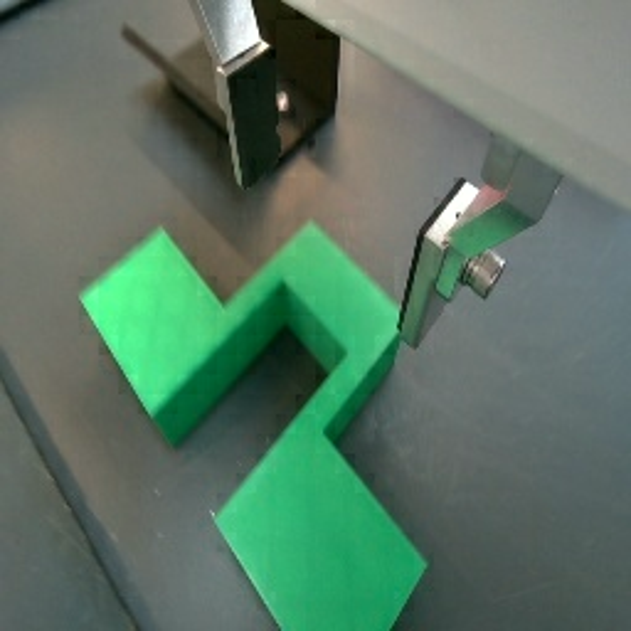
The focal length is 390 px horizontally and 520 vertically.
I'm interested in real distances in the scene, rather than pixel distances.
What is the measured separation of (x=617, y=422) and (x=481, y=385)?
0.063m

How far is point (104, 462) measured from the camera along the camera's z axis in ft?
0.569

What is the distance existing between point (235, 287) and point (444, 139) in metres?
0.164

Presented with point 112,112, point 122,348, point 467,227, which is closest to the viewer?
point 467,227

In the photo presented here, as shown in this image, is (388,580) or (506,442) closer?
(388,580)

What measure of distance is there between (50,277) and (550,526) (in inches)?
10.57

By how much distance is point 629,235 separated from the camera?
228 millimetres

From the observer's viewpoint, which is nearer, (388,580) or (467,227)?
(467,227)

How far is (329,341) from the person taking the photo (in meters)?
0.173

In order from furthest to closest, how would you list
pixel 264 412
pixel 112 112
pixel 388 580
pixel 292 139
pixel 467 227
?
pixel 112 112, pixel 292 139, pixel 264 412, pixel 388 580, pixel 467 227

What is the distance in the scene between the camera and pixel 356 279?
0.583 ft

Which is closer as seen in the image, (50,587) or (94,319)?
(50,587)

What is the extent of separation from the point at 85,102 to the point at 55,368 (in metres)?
0.168

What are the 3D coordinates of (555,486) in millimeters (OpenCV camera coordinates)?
(110, 57, 169)

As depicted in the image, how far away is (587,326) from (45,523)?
26.4 cm

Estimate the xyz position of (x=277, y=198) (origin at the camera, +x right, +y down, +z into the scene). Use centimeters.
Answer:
(-2.0, -5.5, 24.1)

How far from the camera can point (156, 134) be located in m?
0.266

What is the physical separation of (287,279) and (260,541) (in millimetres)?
84

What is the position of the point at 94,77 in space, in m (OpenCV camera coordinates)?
(-0.165, -0.137, 0.294)

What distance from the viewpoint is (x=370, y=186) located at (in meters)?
0.245

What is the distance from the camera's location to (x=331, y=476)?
14.1 cm

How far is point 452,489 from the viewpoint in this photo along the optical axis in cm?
16.9

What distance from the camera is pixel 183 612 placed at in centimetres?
15.0
